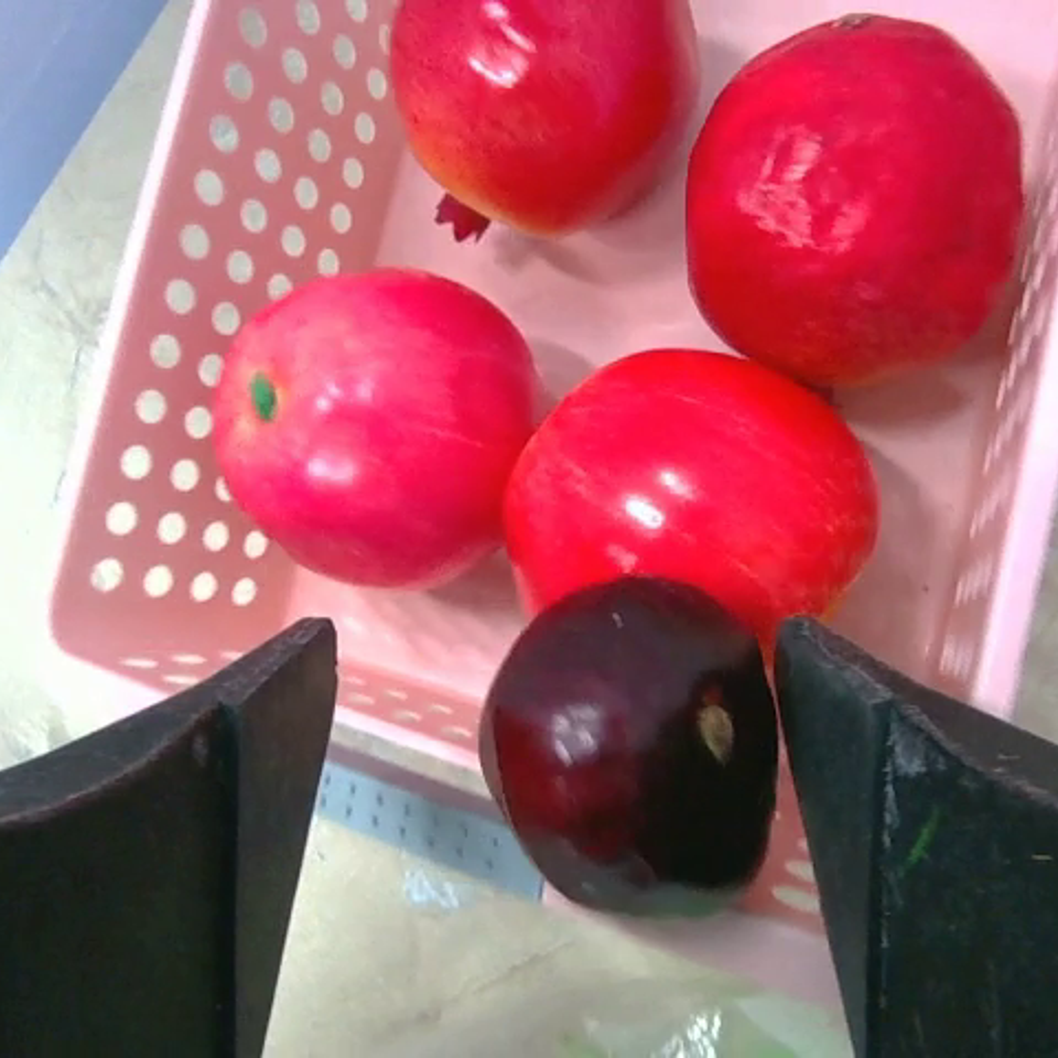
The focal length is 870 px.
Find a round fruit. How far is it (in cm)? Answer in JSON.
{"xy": [851, 214], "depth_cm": 15.9}
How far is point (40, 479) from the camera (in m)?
0.34
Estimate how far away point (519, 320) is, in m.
0.26
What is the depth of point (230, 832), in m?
0.10
